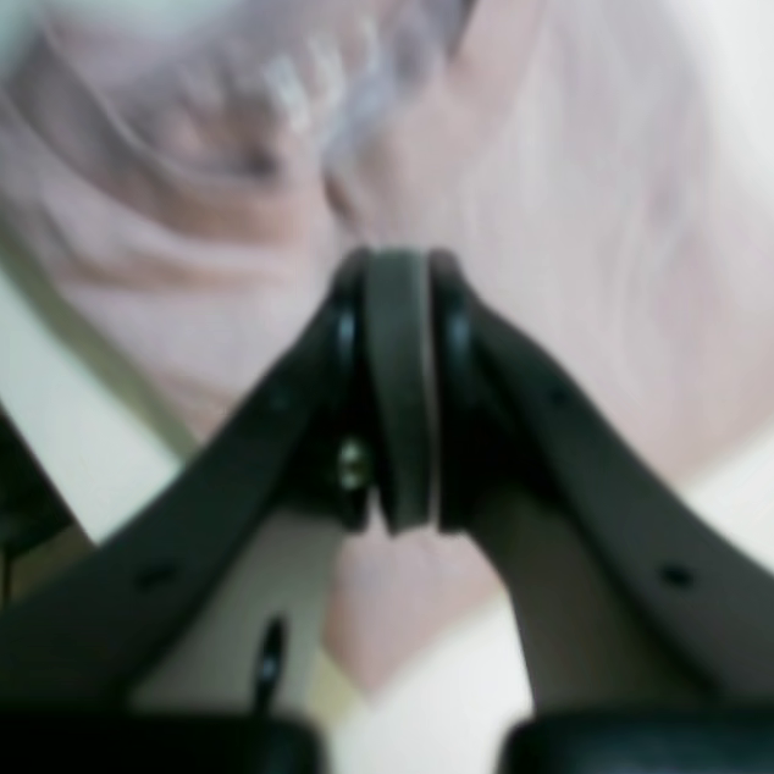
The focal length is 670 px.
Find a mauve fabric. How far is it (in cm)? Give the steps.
Position in the image: (520, 161)
Opposite edges: (138, 367), (694, 66)
Size in pixels = √((694 - 138)² + (367 - 66)²) = 632 px
True size ≈ 20.3 cm
Depth = focal length × true size / size in pixels = 670 × 20.3 / 632 = 21.5 cm
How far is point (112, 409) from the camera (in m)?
0.212
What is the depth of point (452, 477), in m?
0.099
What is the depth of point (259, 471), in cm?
7.3
